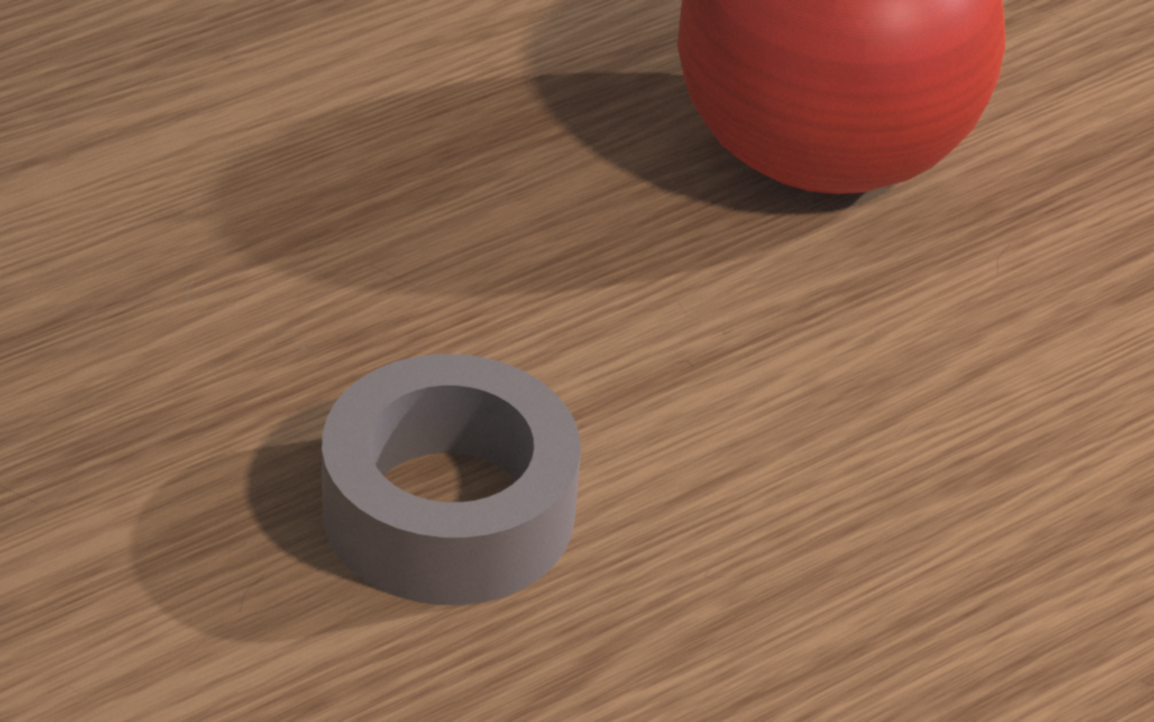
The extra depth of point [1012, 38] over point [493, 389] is 12.8 cm.
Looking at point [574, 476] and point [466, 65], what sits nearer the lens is point [574, 476].
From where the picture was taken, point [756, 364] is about 58.9 cm away.
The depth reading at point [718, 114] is 60.8 cm.
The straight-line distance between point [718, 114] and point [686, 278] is 3.6 cm.
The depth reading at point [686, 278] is 60.8 cm.
